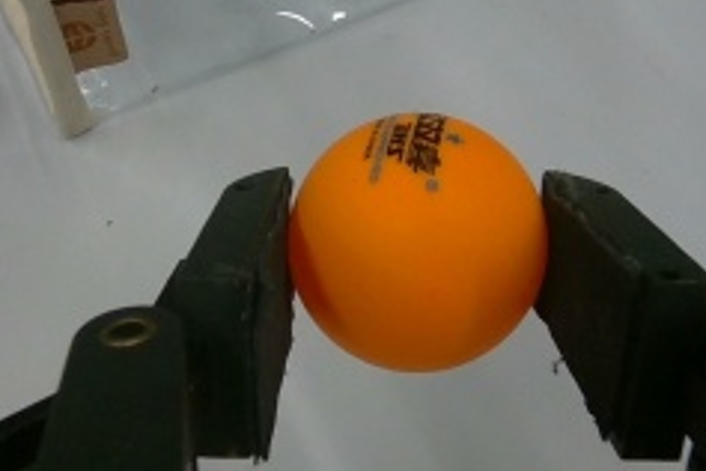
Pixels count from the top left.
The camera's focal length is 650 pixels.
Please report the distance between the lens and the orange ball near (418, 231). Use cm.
7.2 centimetres
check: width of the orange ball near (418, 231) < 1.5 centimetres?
No
